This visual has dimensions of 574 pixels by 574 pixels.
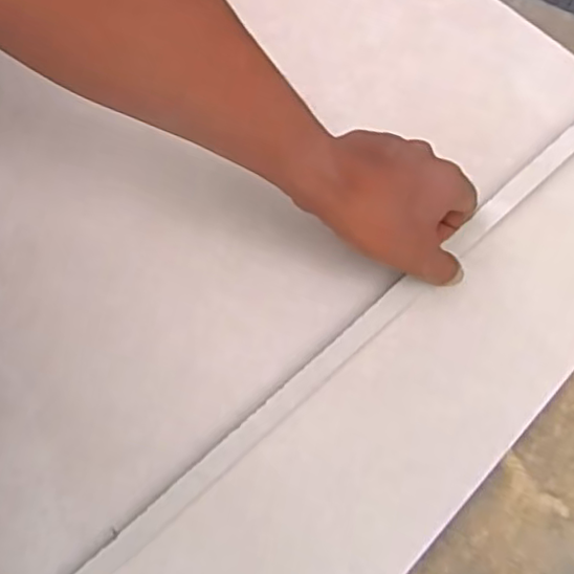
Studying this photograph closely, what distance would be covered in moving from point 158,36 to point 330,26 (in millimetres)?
281

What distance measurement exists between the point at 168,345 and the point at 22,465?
121 millimetres

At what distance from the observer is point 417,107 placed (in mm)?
497

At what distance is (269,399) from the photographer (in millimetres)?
425

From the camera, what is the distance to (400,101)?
49.8 centimetres

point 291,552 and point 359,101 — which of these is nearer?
point 291,552

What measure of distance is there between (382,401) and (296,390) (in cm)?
5.7

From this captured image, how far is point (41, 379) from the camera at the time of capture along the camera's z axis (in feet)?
1.36

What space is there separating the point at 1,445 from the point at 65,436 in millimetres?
42

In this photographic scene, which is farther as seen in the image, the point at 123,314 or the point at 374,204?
the point at 123,314

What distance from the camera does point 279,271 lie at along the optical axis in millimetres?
454

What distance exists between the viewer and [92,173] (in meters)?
0.45

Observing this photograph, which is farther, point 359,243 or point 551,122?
point 551,122

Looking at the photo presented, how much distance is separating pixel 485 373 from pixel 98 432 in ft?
0.85

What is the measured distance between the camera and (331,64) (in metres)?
0.50

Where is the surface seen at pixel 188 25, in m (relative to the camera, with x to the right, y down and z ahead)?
(-0.042, -0.113, 0.265)

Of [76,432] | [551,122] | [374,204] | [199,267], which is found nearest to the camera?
[374,204]

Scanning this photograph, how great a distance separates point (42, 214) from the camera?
445mm

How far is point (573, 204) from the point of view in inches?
19.48

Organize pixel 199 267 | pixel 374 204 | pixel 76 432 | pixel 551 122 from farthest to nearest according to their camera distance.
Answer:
pixel 551 122
pixel 199 267
pixel 76 432
pixel 374 204

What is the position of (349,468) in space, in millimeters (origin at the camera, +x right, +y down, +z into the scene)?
(38, 115, 427)

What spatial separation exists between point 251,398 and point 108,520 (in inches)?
4.58

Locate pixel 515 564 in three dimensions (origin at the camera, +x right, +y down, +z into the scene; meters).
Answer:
(0.143, 0.175, 0.443)
